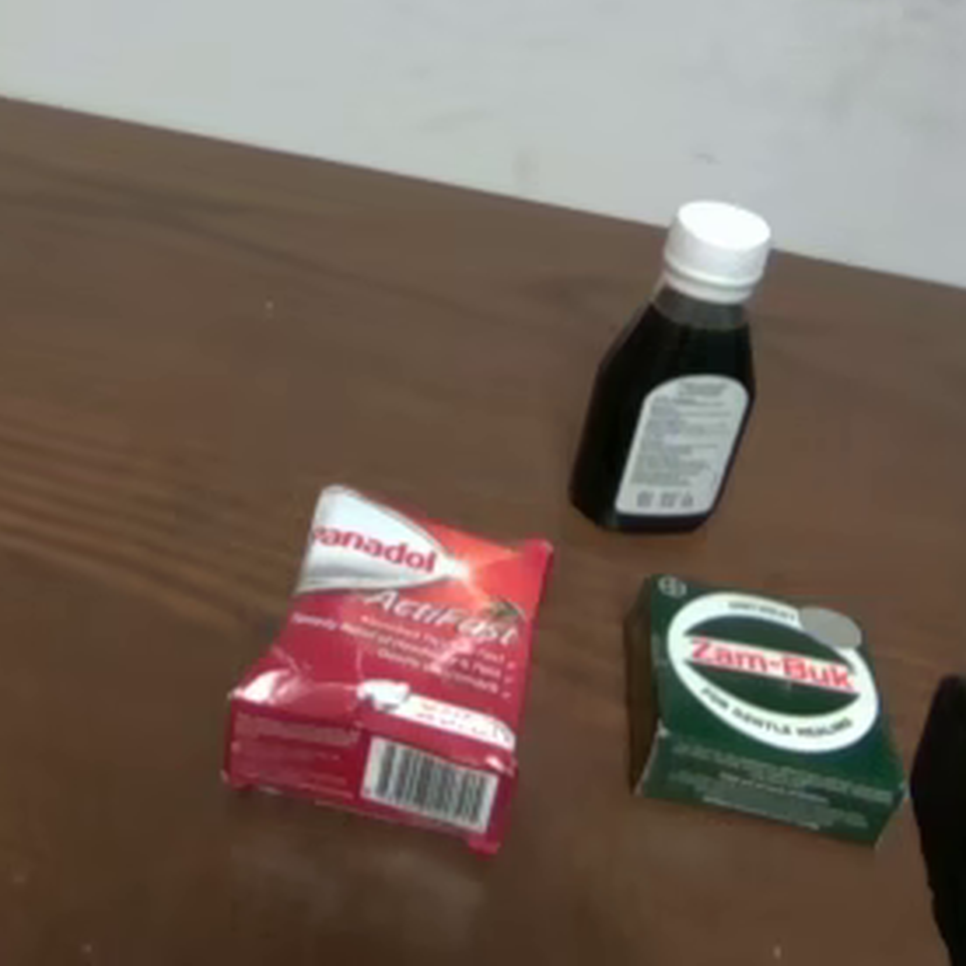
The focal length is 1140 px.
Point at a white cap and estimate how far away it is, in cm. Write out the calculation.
Pixel: (719, 236)
Edge pixels: (666, 244), (763, 258)
Apparent span = √((763 − 666)² + (258 − 244)²) = 98 px
Real span ≈ 2.8 cm
Distance = focal length × real span ÷ apparent span = 1140 × 2.8 ÷ 98 = 32.6 cm
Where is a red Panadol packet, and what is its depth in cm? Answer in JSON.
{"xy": [379, 698], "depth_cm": 26.7}
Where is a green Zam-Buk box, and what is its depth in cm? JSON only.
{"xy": [757, 722], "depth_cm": 28.7}
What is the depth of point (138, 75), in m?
0.644
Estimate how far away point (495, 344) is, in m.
0.488
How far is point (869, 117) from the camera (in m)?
0.553
